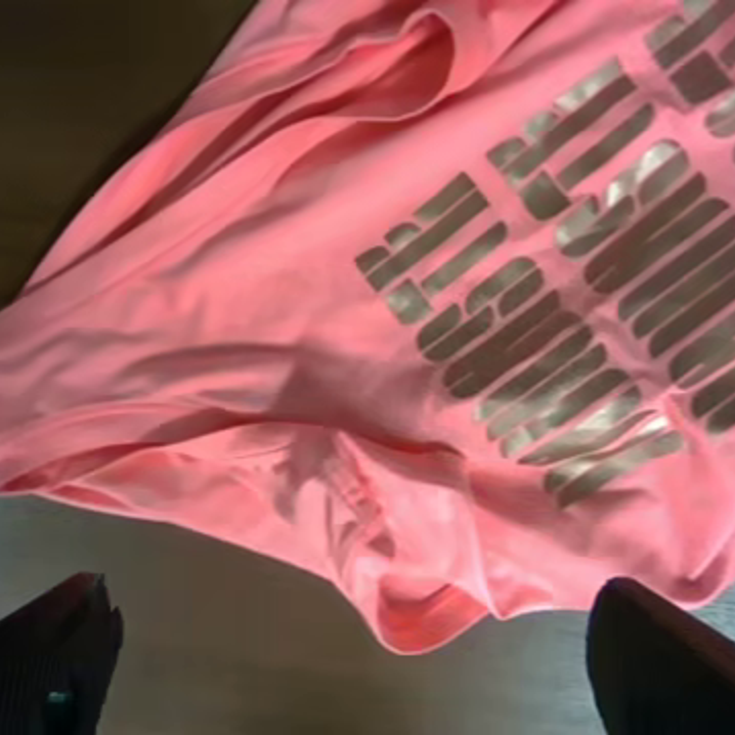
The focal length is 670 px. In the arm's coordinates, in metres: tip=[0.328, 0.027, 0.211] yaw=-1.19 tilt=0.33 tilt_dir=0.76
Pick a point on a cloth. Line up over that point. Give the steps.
Cloth: at (512, 318)
Where the gripper would land: (412, 384)
Error right in the image ≈ 0.045 m
Error up in the image ≈ 0.032 m
Image right, in the arm's axes = (cos(yaw), sin(yaw)) = (cos(-1.19), sin(-1.19)) = (0.372, -0.928)
Image up, in the arm's axes = (-sin(yaw), cos(yaw)) = (0.928, 0.372)
Move = error right * image right + error up * image up = 0.045 * (0.372, -0.928) + 0.032 * (0.928, 0.372) = (0.046, -0.030) m
New position = tip + move = (0.328, 0.027) + (0.046, -0.030) = (0.374, -0.003) m
Length of the move = sqrt(0.046^2 + (-0.030)^2) = 0.055 m
Lined up before the move (within 0.02 m)? 0.055 >= 0.02, so no
